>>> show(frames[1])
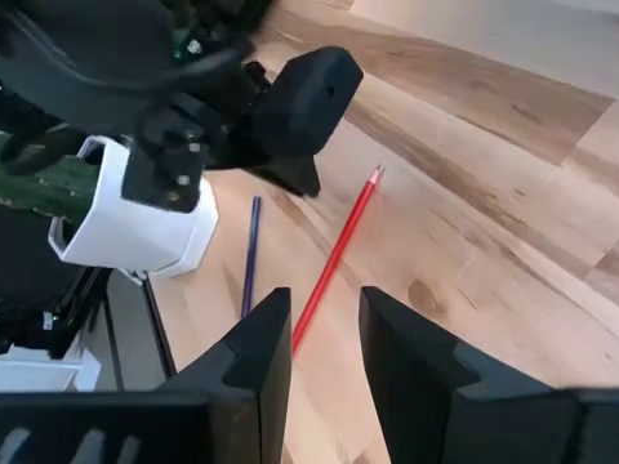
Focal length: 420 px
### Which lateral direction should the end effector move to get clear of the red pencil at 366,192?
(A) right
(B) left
B

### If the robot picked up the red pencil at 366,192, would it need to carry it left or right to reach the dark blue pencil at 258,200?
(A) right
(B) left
B

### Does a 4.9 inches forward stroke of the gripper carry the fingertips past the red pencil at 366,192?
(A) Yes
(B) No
B

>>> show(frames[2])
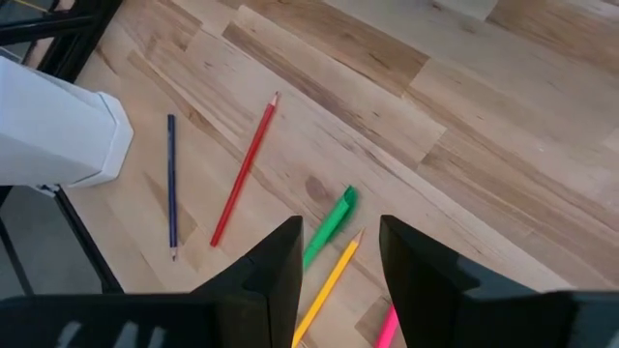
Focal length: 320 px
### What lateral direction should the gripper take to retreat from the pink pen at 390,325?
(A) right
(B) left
B

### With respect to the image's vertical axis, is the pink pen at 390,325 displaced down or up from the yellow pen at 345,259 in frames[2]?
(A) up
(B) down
B

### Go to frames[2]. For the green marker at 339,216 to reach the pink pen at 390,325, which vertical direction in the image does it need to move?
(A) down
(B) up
A

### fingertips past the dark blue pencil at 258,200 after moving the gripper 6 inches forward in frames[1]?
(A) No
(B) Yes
A

